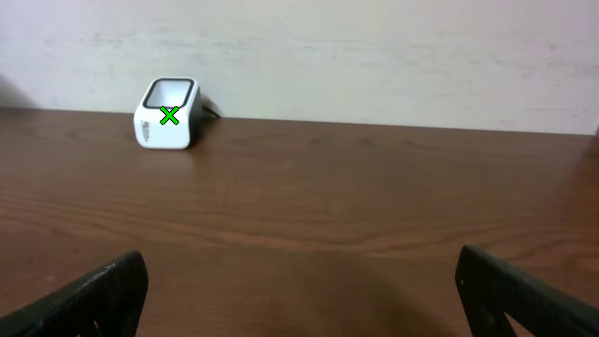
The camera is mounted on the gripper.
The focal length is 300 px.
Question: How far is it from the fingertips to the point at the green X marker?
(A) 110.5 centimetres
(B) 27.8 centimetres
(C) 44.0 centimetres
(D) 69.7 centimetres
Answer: (C) 44.0 centimetres

